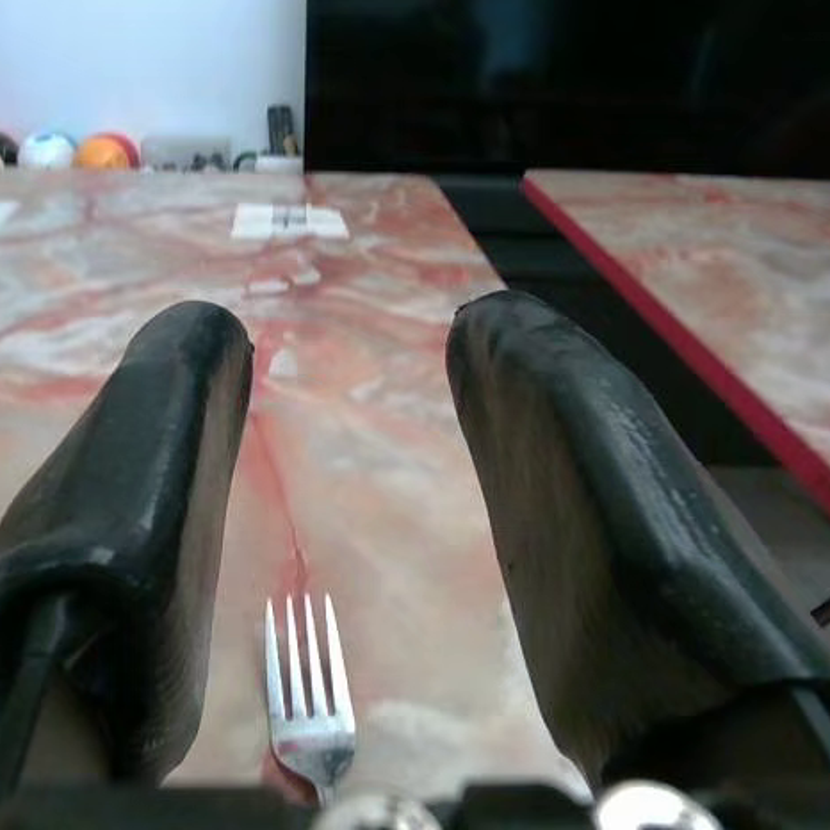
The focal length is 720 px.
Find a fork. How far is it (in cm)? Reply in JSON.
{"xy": [312, 741], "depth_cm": 19.6}
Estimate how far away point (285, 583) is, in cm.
25.1
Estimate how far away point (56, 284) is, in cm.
49.8
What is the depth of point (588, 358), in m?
0.07
